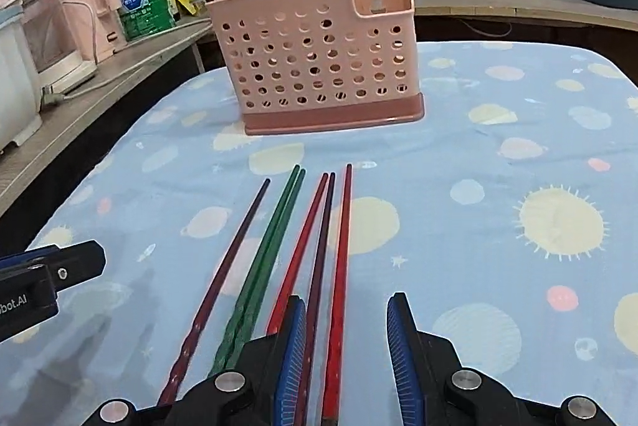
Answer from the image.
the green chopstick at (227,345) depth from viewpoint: 0.205 m.
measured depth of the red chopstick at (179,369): 0.197 m.
